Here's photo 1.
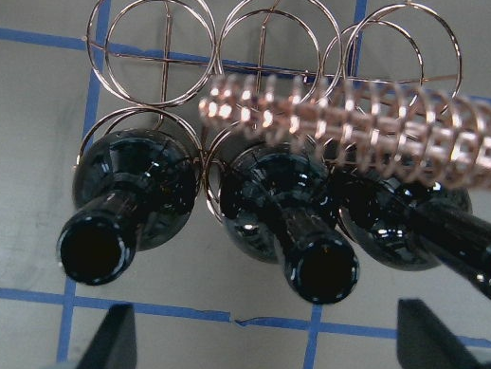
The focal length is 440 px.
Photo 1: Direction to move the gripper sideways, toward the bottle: left.
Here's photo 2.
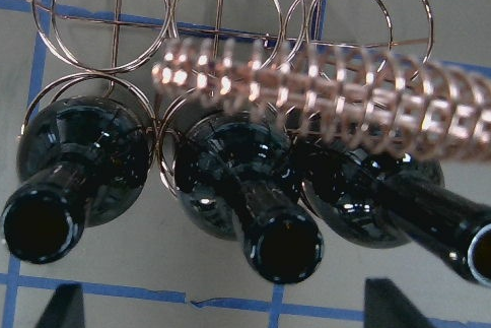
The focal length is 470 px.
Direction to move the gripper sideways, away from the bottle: right.
